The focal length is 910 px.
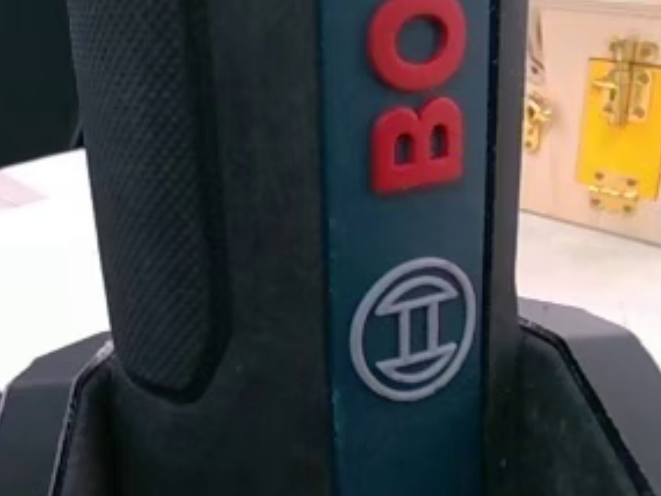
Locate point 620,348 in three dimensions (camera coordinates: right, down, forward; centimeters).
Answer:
(2.4, 0.9, 7.9)

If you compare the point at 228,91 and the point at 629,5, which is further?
the point at 629,5

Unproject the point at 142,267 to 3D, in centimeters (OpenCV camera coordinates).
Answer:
(-1.5, 0.2, 7.0)

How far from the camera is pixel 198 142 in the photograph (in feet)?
0.213

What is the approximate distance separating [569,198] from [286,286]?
446mm

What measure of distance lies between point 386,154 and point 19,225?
0.469 meters

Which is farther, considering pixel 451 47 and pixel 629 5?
pixel 629 5

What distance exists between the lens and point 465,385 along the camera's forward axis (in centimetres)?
7.4

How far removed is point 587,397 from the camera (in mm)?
72

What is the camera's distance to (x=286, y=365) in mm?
68

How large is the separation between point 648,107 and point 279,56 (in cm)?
43.1

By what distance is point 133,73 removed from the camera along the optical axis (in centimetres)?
6.6

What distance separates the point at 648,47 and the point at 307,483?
0.426 m

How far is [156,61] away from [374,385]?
29mm

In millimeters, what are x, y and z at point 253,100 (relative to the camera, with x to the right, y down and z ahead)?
(-5, -10, 64)

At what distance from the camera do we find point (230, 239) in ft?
0.218

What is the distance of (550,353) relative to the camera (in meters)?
0.079

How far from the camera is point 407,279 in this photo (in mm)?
69

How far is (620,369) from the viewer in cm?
7.6
